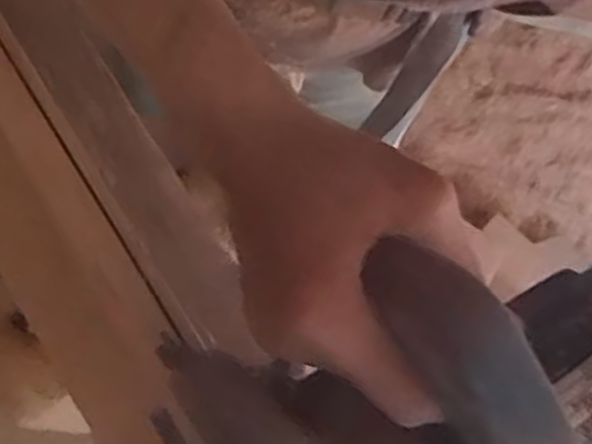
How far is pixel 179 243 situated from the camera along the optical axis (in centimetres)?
53.6

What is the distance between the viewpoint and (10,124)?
1.523 ft

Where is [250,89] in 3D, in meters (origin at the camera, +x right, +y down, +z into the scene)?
(-0.020, -0.054, 0.278)

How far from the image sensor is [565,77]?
1.403 meters

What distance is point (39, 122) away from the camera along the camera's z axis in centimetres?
46.0

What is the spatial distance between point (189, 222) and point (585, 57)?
1.106m

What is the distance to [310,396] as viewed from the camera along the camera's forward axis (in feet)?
1.359

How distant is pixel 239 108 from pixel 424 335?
0.109m

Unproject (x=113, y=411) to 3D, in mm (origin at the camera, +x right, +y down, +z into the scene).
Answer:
(-144, 145, 541)

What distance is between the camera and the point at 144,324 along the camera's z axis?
1.457 feet

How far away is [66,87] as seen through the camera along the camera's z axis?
56.2cm

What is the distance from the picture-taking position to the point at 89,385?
54.7 centimetres

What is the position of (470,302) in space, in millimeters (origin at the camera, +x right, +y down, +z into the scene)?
(54, 25, 243)

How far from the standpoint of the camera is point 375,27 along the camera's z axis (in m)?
0.459

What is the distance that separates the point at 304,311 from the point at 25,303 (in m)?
0.367

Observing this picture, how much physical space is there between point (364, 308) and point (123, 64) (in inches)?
15.13
